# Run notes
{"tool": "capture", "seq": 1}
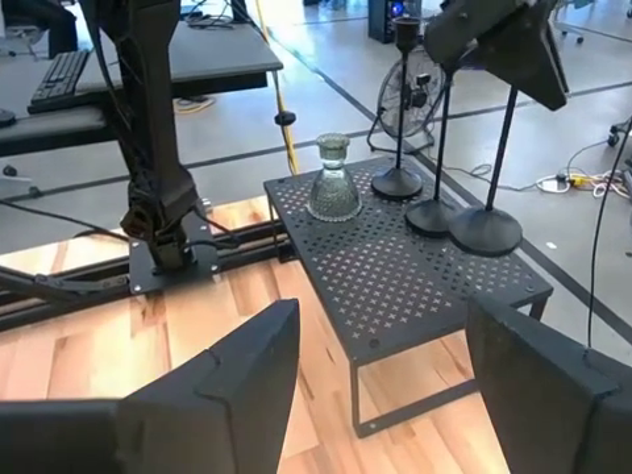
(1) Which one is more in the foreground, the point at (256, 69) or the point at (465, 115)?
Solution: point at (256, 69)
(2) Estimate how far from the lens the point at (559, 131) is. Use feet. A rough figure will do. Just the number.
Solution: 9
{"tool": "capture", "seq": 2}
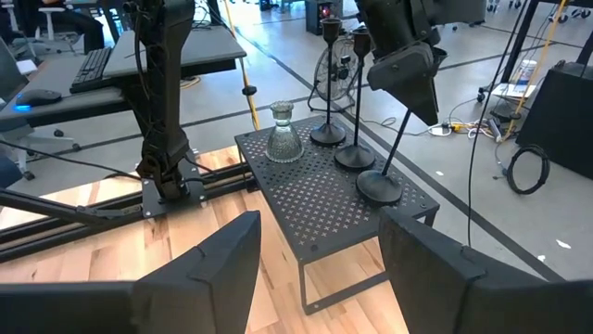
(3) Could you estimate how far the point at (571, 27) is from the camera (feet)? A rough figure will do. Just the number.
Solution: 14
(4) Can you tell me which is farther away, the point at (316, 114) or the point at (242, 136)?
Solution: point at (316, 114)
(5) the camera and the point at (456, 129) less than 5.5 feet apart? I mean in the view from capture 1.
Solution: No.
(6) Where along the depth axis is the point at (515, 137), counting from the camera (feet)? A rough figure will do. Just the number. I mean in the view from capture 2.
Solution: 7
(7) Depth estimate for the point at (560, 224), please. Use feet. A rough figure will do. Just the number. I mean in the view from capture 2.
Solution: 5
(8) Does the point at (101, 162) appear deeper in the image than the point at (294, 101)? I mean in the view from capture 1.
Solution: No.
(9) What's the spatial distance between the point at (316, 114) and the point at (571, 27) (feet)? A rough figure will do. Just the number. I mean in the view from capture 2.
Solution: 14
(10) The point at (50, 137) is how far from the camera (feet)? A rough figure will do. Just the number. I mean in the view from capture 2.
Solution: 8
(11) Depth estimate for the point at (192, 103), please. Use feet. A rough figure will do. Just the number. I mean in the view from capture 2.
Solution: 10
